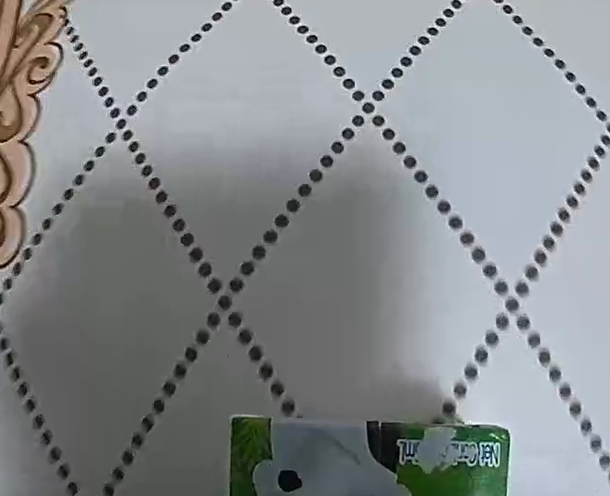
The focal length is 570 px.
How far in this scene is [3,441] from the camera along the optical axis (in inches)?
4.52

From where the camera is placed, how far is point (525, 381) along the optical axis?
108 millimetres

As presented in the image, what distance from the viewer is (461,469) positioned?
7.9 cm

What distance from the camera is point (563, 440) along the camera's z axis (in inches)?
4.04

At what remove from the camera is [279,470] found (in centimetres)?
8.0

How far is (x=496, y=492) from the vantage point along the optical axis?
0.078m
